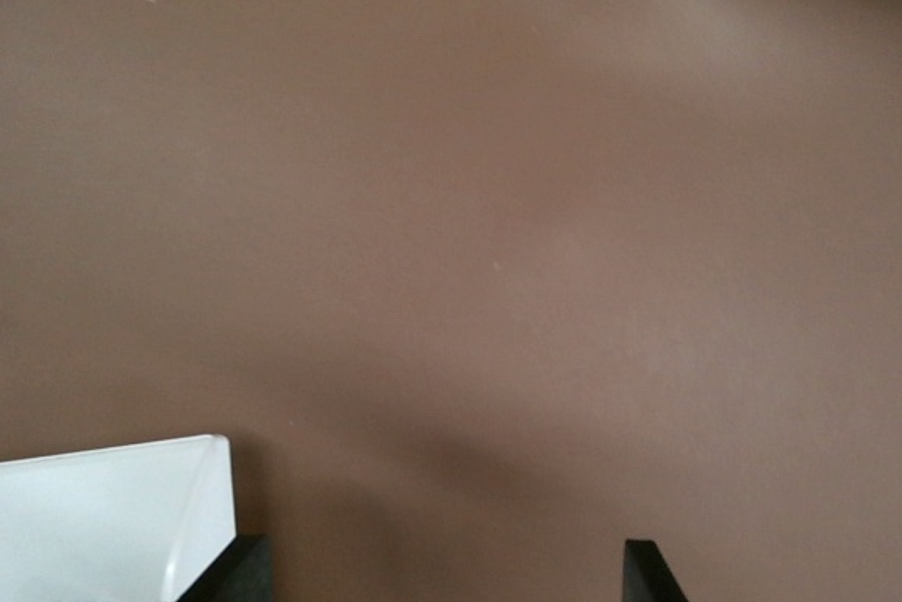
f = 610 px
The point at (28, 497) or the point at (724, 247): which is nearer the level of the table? point at (724, 247)
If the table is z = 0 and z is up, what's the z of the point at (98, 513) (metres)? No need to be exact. 0.06
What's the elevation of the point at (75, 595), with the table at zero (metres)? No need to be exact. 0.06
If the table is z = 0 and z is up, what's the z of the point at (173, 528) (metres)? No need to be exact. 0.06
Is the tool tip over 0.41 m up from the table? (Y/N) N
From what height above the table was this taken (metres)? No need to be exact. 0.37
